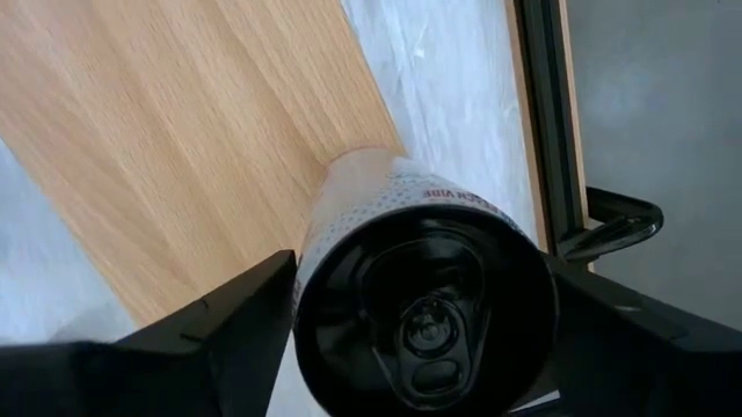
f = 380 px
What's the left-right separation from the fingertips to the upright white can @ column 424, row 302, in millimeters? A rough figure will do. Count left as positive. -1
